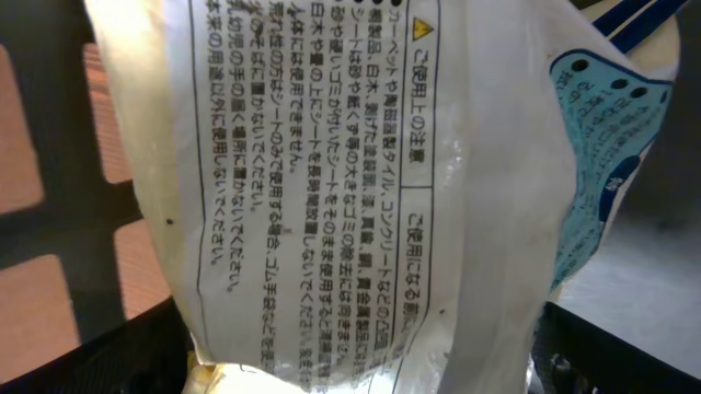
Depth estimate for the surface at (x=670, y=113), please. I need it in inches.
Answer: 3.5 in
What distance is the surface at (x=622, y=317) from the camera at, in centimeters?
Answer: 11.3 cm
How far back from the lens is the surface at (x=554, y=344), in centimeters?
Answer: 8.1 cm
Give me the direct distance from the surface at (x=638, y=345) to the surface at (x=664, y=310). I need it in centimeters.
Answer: 1.5 cm
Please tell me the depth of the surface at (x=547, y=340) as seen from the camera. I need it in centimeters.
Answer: 8.5 cm
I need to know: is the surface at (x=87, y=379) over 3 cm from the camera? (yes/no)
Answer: Yes
